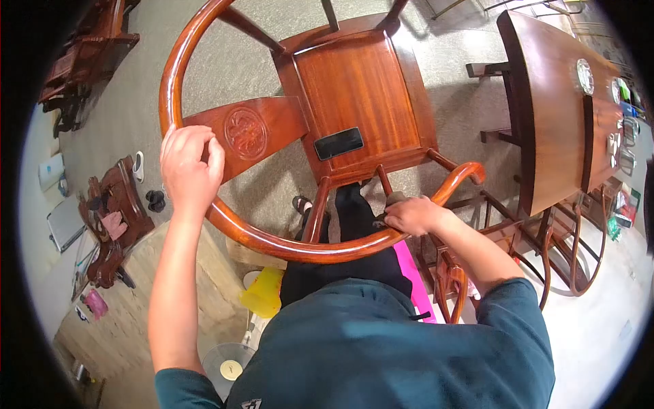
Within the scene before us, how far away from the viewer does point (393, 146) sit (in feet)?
2.327

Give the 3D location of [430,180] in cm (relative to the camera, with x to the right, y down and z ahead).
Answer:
(58.9, -17.5, 128.1)

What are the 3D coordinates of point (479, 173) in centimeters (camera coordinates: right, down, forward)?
(41.4, -10.0, 52.1)

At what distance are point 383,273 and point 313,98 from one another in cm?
59.5

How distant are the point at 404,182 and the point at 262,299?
1201 millimetres

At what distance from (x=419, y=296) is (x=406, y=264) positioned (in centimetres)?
18.9

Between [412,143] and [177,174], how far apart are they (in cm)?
70.8

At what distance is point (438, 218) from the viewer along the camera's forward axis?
0.363m

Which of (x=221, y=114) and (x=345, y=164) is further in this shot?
(x=345, y=164)

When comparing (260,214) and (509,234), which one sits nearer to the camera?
(509,234)

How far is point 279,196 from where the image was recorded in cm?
131.2

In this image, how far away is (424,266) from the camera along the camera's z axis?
143.1 cm

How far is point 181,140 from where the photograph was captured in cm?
20.0

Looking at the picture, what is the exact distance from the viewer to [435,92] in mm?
1002

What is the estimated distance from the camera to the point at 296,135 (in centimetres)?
56.2

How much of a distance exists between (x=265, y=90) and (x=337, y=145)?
0.688 m

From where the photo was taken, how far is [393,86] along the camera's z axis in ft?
2.026

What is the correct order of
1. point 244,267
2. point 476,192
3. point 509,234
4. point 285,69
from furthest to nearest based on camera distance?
point 244,267
point 476,192
point 509,234
point 285,69

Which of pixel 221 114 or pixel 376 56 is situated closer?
pixel 221 114

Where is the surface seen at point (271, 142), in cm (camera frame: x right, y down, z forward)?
(-16.2, -14.9, 45.8)

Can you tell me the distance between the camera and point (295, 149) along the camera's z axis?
3.915 feet

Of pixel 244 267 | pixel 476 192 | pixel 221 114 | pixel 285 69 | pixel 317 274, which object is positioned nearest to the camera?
pixel 221 114

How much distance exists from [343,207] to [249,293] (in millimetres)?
910
